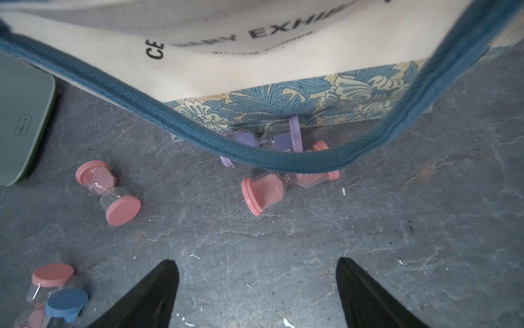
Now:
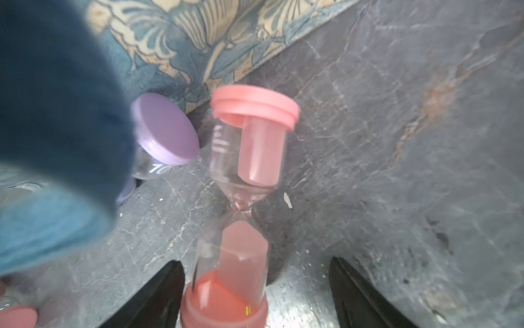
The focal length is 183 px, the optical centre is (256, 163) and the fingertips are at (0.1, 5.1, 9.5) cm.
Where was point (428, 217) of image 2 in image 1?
[407, 218]
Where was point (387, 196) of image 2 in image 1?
[393, 204]
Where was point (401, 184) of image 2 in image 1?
[400, 201]
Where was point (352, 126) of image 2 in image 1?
[386, 168]
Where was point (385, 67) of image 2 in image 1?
[408, 149]
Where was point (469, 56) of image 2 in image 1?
[442, 159]
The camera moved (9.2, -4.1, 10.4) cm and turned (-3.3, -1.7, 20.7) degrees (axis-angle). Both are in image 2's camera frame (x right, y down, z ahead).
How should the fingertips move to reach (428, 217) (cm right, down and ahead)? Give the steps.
Match in image 1: (407, 218)
Lens distortion: small, but non-square pixels can throw off triangulation
Depth by eye ~ 8.5 cm
Right of the camera ~ 7.9 cm
Down from the camera ~ 2.3 cm
From the fingertips = (right, down, depth) - fingertips = (7.9, 2.3, 8.5) - (0.1, 5.1, 9.5) = (7.8, -2.8, -1.0) cm
Would the fingertips close on that exact spot? no
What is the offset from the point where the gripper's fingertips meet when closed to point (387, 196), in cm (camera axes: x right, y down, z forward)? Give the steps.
Match in image 1: (393, 204)
Lens distortion: small
Corrected for the turn = (393, 204) rotated by (3.3, 1.7, -20.7) degrees = (405, 141)
Disparity in y = 141 - 196 = -55 px
Pixels from centre = 141 - 163 = -22 px
Depth = (focal length * move down - pixels from centre * move ahead) / disparity = (183 * (-4.1) - (-22) * 10.4) / (-55) = (-750.3 - (-228.8)) / (-55) = -521.5 / (-55) = 9.5 cm
Right of the camera = (x - centre x) * depth / focal length = (387 - 256) * 9.5 / 183 = 6.8 cm
Down from the camera = (y - centre y) * depth / focal length = (196 - 163) * 9.5 / 183 = 1.7 cm
From the fingertips = (right, down, depth) - fingertips = (6.8, 1.7, 9.5) - (0.1, 5.1, 9.5) = (6.7, -3.4, 0.0) cm
Would the fingertips close on that exact spot? no
